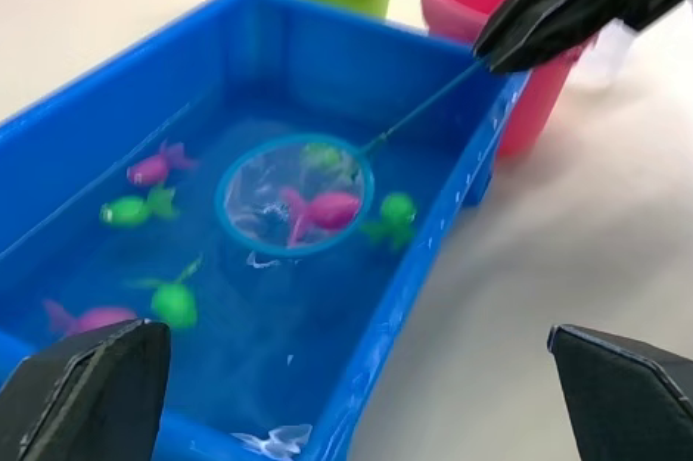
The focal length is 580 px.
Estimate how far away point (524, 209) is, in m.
0.325
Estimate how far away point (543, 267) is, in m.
0.295
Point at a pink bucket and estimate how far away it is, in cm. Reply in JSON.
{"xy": [450, 19], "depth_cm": 28.1}
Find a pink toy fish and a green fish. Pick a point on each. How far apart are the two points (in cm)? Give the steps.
Pink toy fish: pixel (151, 171), depth ≈ 28.5 cm
Green fish: pixel (129, 211), depth ≈ 26.8 cm
Gap in the image plane ≈ 2.3 cm
Depth gap = 28.5 - 26.8 = 1.7 cm
Straight-line distance = √(gap in the image plane² + depth gap²) = √(2.3² + 1.7²) = 2.9 cm
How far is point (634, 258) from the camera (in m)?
0.310
